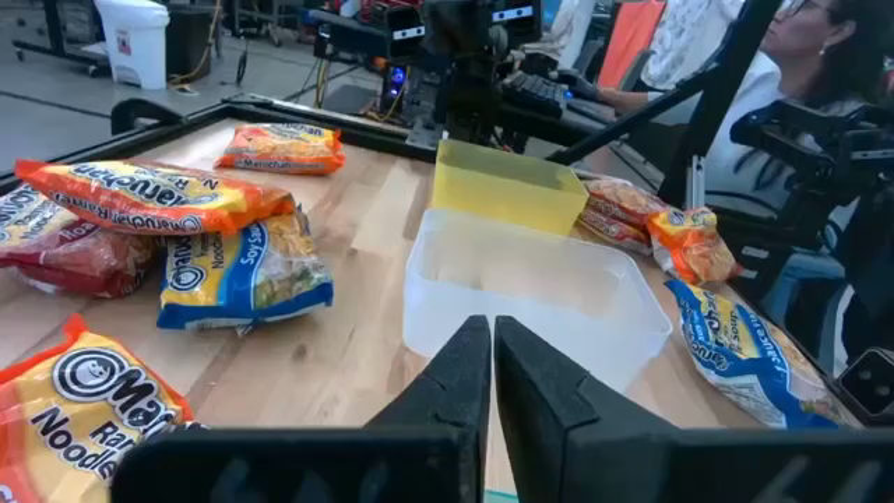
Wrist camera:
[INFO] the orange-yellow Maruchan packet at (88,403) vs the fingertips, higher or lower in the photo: lower
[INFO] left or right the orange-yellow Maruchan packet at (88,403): left
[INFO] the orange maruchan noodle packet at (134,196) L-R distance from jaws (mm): left 220
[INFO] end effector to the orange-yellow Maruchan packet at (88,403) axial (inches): 1.8
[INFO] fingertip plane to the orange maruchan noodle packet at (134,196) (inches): 7.7
